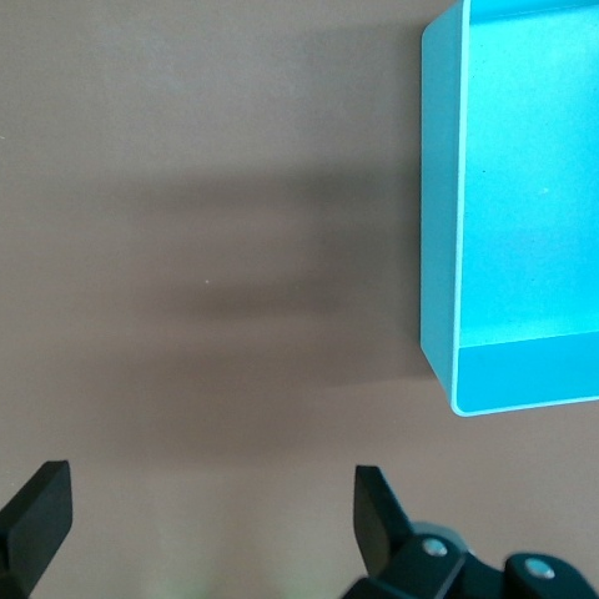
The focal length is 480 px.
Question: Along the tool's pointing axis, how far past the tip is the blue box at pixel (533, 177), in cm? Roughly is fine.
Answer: The axial distance from the jaws to the blue box at pixel (533, 177) is 28 centimeters.

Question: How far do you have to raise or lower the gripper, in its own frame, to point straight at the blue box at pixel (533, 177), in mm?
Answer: For the arm to point straight at the blue box at pixel (533, 177), its up/down shift in the tool frame is 139 millimeters up.

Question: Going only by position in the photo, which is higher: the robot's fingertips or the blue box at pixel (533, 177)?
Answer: In the photo, the blue box at pixel (533, 177) appears higher than the robot's fingertips.

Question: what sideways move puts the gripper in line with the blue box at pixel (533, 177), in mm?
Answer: The lateral shift required before the jaws line up with the blue box at pixel (533, 177) is 271 millimeters to the right.

